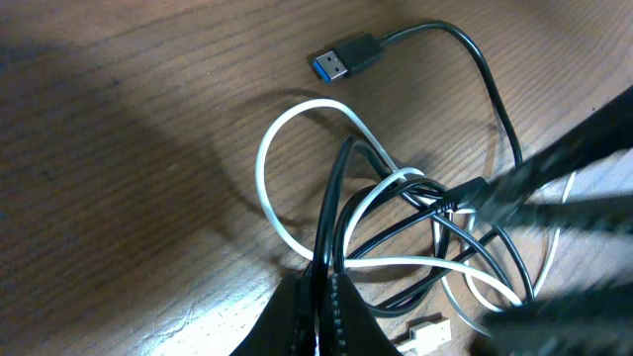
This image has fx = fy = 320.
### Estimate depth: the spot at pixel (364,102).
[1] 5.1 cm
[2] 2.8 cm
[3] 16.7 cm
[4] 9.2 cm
3

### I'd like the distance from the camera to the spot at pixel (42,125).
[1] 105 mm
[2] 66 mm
1

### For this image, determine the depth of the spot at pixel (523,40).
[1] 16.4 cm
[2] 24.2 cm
2

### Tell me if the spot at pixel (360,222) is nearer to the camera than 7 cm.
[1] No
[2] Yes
1

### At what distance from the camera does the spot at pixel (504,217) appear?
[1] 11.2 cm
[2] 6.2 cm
1

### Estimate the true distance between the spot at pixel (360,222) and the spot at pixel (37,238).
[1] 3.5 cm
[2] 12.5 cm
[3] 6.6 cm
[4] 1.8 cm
2

